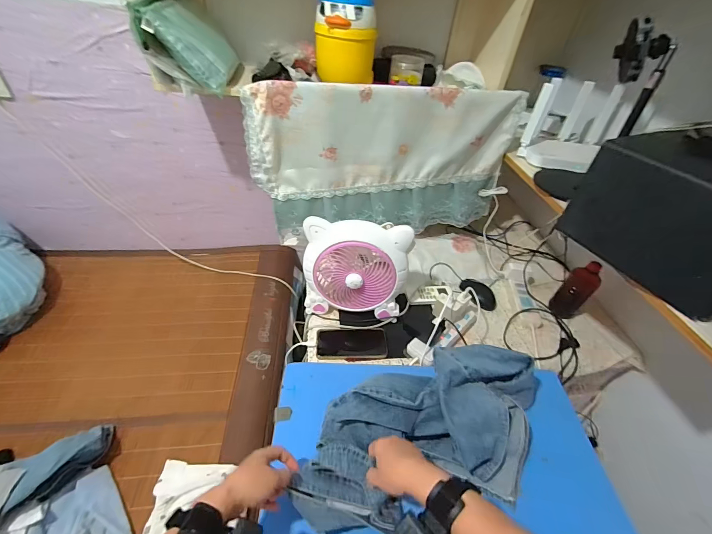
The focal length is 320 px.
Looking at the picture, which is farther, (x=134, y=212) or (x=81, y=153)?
(x=134, y=212)

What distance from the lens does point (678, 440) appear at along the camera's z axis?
2.310 feet

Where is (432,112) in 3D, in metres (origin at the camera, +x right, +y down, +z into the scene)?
(0.181, -0.368, 0.776)

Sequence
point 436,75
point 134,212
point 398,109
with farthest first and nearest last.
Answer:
point 134,212 > point 436,75 > point 398,109

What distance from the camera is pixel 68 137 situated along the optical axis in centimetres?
104.3

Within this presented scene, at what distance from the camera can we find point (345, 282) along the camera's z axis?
28.59 inches

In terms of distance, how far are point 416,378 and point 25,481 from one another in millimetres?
838

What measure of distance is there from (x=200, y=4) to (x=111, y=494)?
1250 millimetres

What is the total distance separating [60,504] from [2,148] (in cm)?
139.4

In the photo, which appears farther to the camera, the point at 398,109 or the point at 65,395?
the point at 65,395

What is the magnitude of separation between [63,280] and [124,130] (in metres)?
0.64

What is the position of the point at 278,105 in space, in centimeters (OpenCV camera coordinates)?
(-17.2, -35.6, 71.6)

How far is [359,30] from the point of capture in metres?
0.74

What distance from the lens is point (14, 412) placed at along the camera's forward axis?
884 millimetres

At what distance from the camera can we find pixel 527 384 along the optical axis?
0.61 meters

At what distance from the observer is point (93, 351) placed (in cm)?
105.0

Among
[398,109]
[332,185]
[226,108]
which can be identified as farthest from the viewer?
[226,108]

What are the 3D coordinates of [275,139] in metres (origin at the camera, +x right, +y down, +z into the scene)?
(-0.191, -0.300, 0.766)

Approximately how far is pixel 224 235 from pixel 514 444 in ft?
4.07

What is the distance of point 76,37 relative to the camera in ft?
2.85

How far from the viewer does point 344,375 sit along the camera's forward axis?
2.259 feet

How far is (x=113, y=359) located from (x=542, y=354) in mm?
1256

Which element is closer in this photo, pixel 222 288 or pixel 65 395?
pixel 65 395
